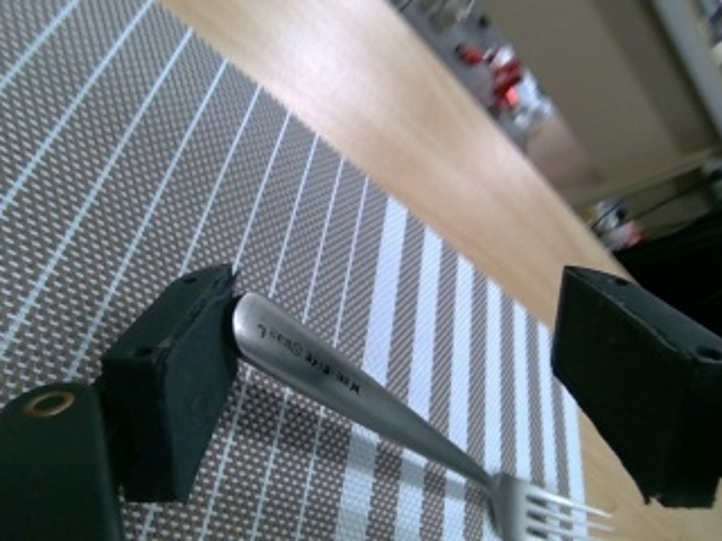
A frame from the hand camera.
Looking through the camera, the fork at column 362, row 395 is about twelve centimetres away.
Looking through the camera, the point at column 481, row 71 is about two hundred twenty centimetres away.
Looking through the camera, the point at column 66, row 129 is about eleven centimetres away.
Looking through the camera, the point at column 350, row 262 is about seventeen centimetres away.
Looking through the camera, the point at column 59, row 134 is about eleven centimetres away.
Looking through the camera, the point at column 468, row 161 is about twenty-six centimetres away.
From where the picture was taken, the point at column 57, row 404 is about six centimetres away.
